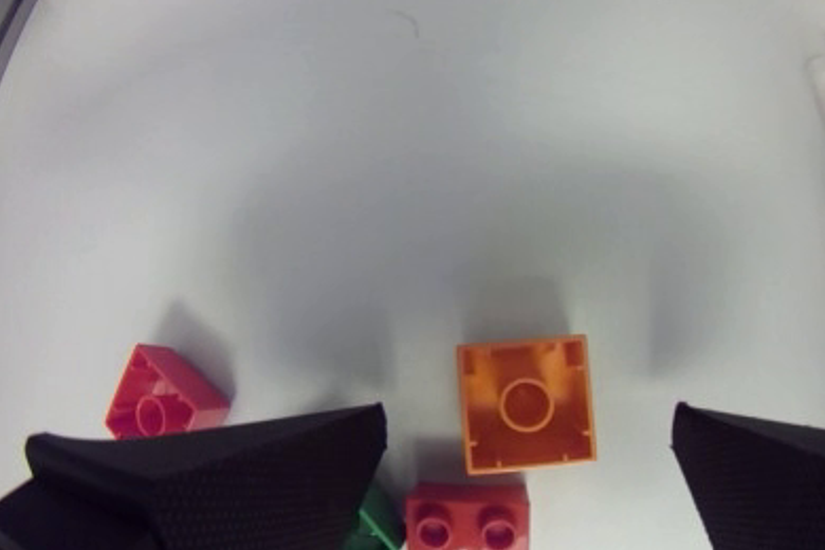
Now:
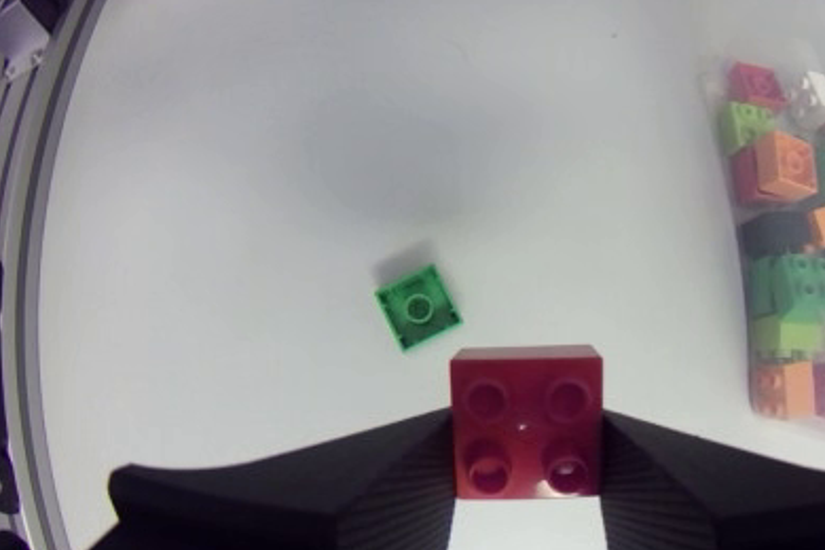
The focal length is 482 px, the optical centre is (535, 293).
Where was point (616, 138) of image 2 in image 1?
[683, 167]
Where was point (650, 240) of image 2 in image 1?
[740, 355]
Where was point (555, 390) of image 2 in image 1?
moved
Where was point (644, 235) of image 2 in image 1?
[730, 348]
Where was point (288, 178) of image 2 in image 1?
[155, 255]
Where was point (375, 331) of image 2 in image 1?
hidden
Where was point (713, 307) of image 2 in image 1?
out of view
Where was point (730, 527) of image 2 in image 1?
on the gripper
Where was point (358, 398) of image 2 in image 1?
out of view
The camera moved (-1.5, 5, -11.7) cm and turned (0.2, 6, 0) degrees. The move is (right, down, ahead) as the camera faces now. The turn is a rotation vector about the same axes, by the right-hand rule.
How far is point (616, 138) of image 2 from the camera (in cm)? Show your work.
Same point in image 1: (683, 167)
Lens distortion: too large to triangulate
Depth ≈ 27.4 cm
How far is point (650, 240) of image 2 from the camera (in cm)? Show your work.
Same point in image 1: (740, 355)
Lens distortion: too large to triangulate
Depth ≈ 26.6 cm
